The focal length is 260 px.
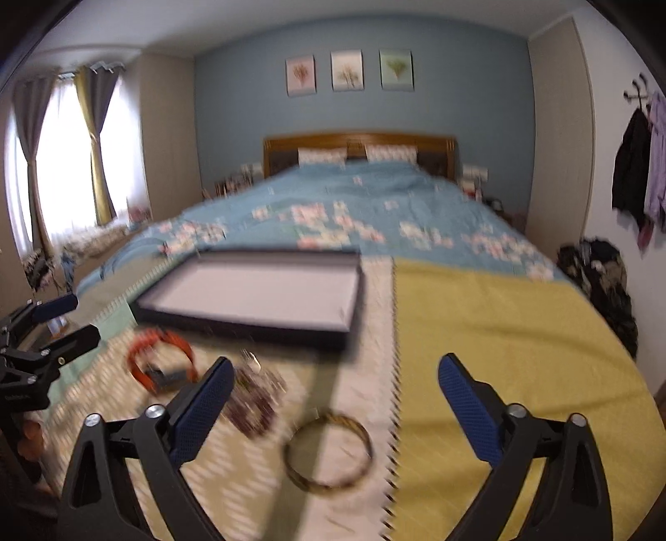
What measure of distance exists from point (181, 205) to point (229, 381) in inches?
115.78

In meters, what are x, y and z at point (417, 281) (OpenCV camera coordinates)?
(0.115, -0.009, 0.340)

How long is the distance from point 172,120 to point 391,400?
3.057 meters

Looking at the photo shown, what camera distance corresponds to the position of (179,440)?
0.187 ft

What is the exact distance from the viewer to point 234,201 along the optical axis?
4.295 ft

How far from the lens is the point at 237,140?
2258 millimetres

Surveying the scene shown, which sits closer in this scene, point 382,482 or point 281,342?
point 382,482

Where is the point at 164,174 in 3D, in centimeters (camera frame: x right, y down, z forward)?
(-174.0, -115.9, 200.1)

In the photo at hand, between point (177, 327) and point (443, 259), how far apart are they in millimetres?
580

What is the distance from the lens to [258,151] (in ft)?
7.492

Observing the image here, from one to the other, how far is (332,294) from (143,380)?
0.790 feet

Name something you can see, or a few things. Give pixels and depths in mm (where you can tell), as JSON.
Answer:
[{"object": "gold-toned bangle", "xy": [329, 452]}, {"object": "purple bead bracelet", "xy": [254, 400]}, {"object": "shallow dark-blue box", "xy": [250, 300], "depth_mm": 317}]

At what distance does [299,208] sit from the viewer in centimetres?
87.8

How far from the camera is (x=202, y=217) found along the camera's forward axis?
3.734 ft

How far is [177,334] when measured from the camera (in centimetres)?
25.9

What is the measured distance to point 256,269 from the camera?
1.278 feet

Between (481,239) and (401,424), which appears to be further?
(481,239)

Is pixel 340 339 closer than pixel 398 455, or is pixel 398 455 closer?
pixel 398 455
